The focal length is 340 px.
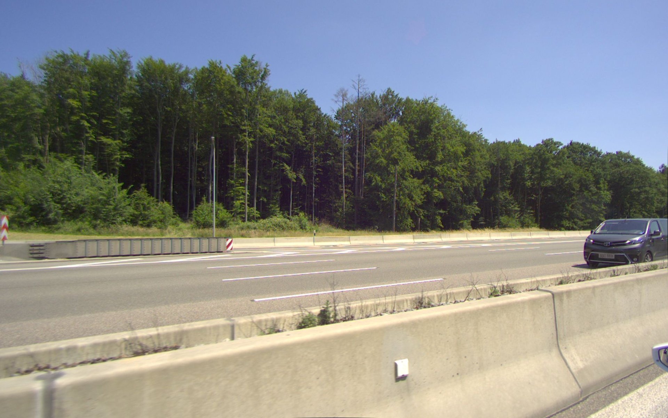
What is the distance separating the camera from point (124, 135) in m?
61.7

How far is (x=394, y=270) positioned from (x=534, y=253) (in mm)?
10324

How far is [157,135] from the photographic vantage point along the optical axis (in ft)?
211

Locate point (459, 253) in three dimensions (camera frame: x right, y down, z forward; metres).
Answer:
(6.50, 2.14, 18.14)

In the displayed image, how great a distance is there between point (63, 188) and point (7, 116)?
32338 millimetres

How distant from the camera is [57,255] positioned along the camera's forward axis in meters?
19.0

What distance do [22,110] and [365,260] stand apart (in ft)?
212

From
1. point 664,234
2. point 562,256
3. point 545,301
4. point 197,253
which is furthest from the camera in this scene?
point 197,253

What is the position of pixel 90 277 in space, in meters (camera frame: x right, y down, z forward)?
(-7.77, 1.99, 10.81)

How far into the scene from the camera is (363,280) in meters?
9.80

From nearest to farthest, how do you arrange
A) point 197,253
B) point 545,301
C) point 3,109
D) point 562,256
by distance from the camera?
point 545,301, point 562,256, point 197,253, point 3,109

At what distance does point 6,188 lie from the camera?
3905cm

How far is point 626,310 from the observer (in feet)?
12.5

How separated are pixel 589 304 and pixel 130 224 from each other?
143ft

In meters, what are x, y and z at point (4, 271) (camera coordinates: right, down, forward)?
(-12.30, 2.12, 12.67)

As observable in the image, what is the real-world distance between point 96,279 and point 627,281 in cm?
1245

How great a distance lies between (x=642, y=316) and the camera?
3.96m

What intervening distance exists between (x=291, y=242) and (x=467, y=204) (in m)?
58.1

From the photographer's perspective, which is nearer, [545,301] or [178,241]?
[545,301]

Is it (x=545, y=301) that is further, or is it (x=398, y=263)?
(x=398, y=263)

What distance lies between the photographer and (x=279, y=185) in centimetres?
7532

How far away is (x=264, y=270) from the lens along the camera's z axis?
12.2m

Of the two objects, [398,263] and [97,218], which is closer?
[398,263]
